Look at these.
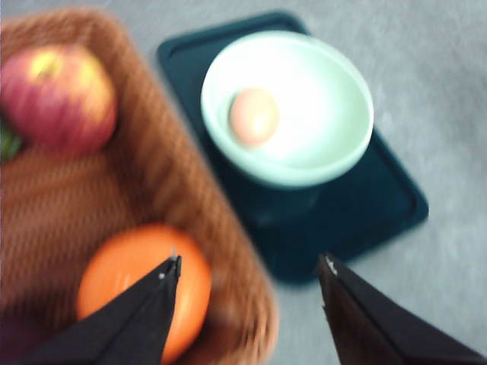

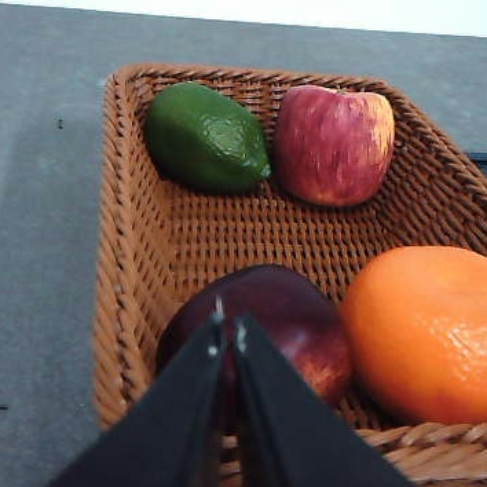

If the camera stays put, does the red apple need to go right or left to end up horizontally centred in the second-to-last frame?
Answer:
Right
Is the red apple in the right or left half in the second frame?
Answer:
Right
